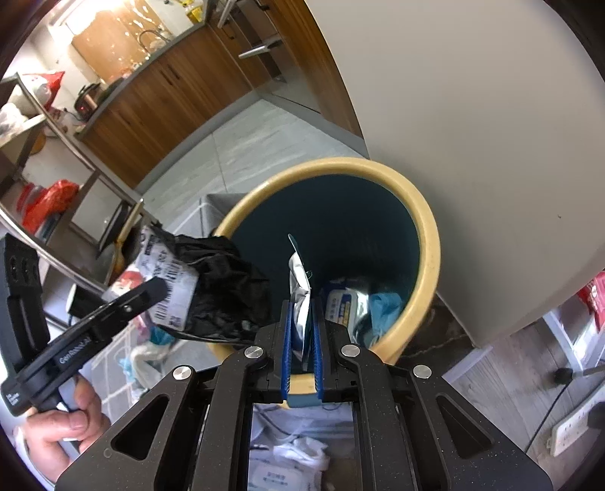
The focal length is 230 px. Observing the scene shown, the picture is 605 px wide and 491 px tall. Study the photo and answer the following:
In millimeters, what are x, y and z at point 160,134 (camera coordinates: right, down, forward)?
(-1013, -822, 1272)

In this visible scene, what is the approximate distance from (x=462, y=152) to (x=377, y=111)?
4.36 inches

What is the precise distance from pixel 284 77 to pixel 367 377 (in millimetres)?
911

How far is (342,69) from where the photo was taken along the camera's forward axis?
0.649 feet

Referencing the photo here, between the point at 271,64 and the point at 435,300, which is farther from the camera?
the point at 271,64

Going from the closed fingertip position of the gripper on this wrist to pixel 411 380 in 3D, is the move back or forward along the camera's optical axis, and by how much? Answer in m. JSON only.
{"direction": "back", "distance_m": 0.068}

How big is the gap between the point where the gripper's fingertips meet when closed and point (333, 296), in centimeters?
29.9

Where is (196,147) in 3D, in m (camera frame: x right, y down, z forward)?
(-0.771, -0.743, 1.435)

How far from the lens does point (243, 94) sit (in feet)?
4.42

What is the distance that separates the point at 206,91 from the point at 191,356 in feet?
5.38

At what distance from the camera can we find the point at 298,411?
20.2 centimetres

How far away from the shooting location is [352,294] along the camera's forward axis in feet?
1.31

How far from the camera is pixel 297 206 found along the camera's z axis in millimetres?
315

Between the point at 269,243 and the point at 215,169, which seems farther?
the point at 215,169

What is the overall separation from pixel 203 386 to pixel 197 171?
51.65 inches

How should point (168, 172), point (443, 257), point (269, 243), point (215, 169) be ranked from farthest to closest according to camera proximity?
1. point (168, 172)
2. point (215, 169)
3. point (269, 243)
4. point (443, 257)

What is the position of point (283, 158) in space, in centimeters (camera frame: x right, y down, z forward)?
(-7.4, -33.7, 81.3)

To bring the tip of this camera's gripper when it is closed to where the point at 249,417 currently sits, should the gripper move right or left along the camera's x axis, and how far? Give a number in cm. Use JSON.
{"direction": "left", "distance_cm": 1.7}

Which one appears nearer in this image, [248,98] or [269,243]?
[269,243]

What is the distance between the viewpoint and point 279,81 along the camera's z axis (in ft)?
2.49

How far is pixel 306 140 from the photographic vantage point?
819 mm

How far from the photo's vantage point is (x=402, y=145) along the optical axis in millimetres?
211

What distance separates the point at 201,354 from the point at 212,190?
32.96 inches

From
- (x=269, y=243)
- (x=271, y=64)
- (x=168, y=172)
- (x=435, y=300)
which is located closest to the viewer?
(x=269, y=243)

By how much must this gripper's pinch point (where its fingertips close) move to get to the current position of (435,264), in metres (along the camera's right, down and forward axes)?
(0.097, -0.025, 0.023)

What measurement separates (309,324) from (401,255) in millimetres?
233

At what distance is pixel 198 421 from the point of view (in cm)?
5.5
